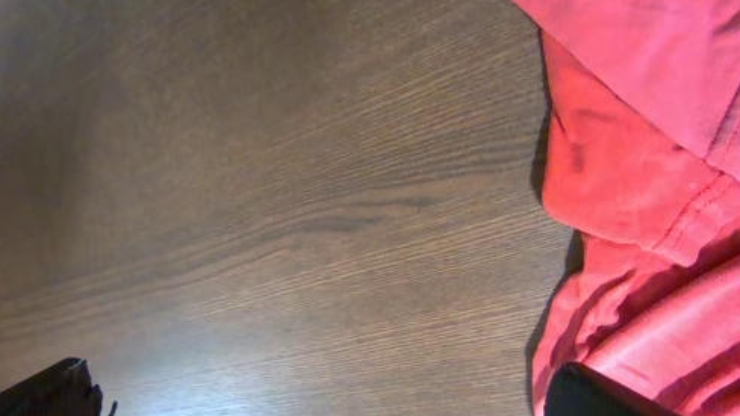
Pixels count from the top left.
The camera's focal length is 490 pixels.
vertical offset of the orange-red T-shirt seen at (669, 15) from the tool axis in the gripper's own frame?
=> up by 5.7 cm
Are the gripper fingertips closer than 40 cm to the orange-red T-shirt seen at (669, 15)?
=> yep
